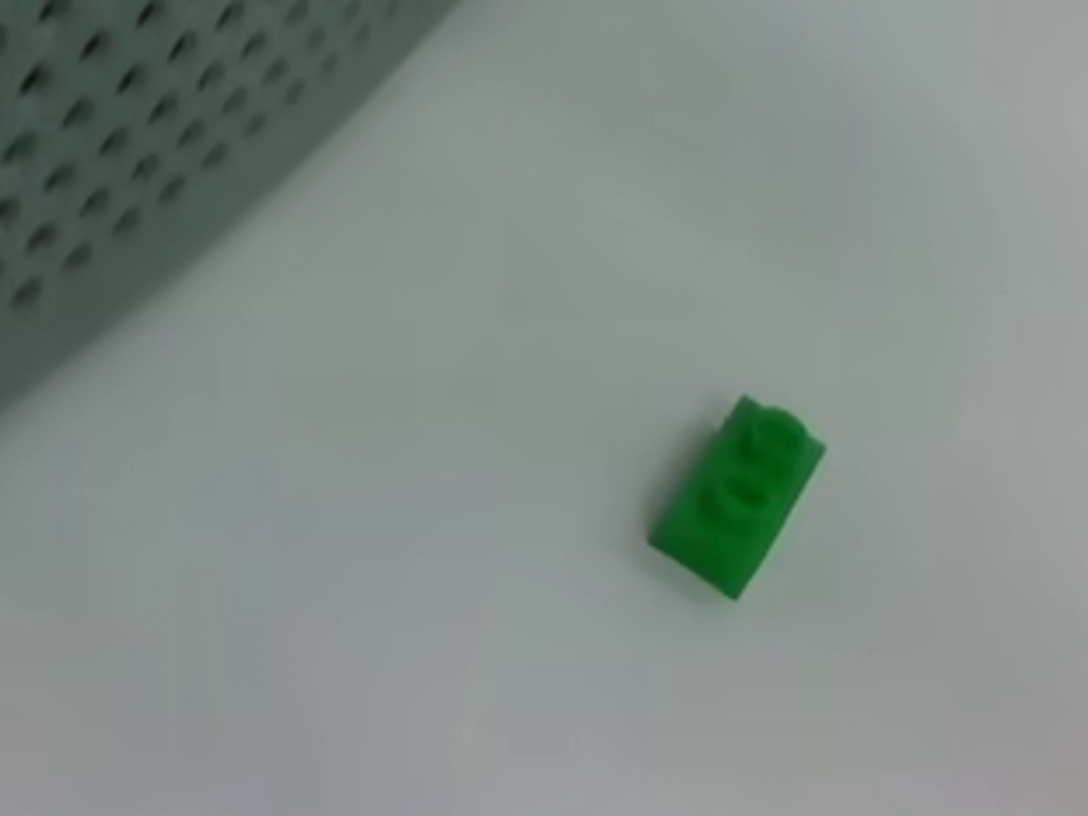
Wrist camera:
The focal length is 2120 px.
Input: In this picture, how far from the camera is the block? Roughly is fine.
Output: 0.32 m
